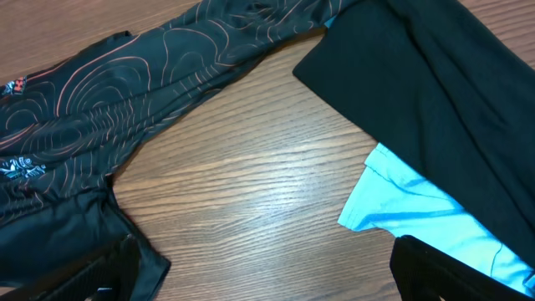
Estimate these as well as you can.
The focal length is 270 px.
1. What is the remaining forward travel for the fingers to reach the black garment at (x=410, y=67)?
around 9.7 inches
2. Is the light-blue garment at (x=396, y=203) at a distance of less than 5 inches from the tips of the gripper fingers? (Y/N)
N
3. State whether the black garment at (x=410, y=67) appears left or right of the gripper.
right
4. In the wrist cam, what up/down offset separates the end effector's pointing axis from the black garment at (x=410, y=67)?
1.1 inches up
